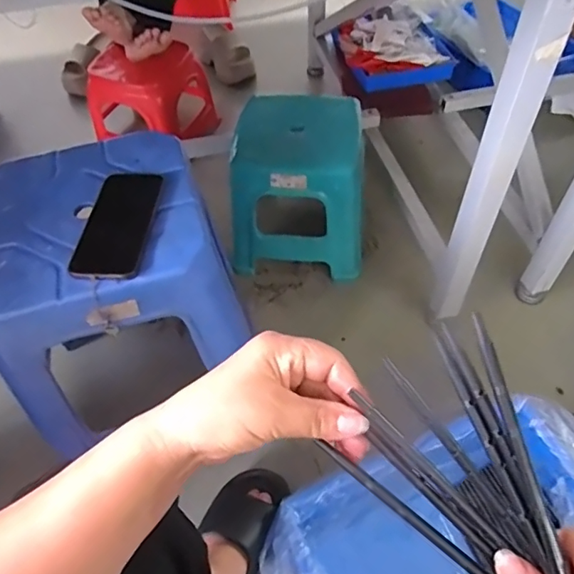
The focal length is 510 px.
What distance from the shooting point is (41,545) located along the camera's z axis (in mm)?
292

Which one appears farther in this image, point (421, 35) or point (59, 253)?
point (421, 35)

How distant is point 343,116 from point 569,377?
25.40 inches

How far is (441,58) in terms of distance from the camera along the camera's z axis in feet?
3.963

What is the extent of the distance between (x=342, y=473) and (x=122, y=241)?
441 millimetres

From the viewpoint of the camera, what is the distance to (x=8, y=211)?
63.7cm

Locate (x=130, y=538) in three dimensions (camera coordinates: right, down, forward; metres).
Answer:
(-0.096, 0.155, 0.315)

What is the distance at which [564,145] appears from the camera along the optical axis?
127.3cm

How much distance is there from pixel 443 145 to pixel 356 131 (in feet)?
1.618

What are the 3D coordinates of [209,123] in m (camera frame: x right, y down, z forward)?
(-0.211, -0.447, 1.404)

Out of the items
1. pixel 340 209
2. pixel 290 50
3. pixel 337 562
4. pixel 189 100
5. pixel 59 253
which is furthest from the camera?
pixel 290 50

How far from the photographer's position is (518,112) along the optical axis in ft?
2.090

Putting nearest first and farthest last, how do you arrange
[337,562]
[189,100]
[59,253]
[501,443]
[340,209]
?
[501,443] → [59,253] → [337,562] → [340,209] → [189,100]

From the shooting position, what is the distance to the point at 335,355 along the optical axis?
1.080 feet

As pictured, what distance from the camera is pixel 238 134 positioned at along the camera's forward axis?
3.169 ft

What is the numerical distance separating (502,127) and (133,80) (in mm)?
920

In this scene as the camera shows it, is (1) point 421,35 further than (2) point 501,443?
Yes

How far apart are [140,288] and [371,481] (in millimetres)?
352

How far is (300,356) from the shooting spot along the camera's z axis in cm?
32.3

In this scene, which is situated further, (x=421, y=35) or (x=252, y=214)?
(x=421, y=35)

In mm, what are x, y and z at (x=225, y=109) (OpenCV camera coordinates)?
(-198, -570, 1648)

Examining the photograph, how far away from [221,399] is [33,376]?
0.408 meters

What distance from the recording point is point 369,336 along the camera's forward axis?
1.042m
